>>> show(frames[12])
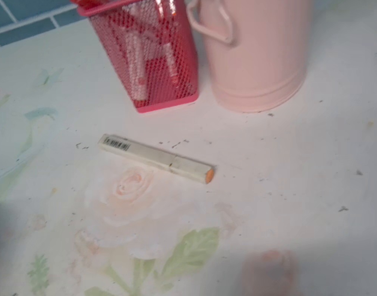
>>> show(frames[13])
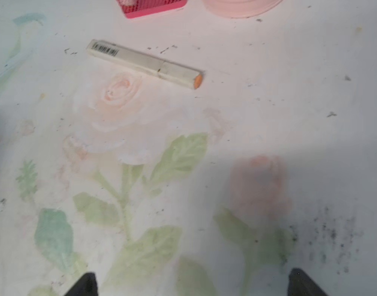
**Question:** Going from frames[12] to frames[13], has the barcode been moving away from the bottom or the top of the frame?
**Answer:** the bottom

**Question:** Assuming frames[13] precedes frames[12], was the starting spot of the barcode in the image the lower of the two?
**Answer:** no

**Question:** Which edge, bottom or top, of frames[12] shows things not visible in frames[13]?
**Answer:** top

